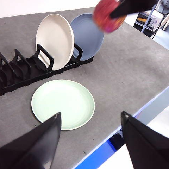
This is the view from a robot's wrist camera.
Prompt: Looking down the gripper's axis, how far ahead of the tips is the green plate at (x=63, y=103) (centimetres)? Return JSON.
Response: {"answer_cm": 35.9}

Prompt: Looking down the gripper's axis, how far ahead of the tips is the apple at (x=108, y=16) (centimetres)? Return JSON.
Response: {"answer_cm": 20.6}

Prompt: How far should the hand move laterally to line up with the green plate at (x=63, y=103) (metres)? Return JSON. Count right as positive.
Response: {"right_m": -0.093}

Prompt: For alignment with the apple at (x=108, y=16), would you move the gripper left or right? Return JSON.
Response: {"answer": "right"}

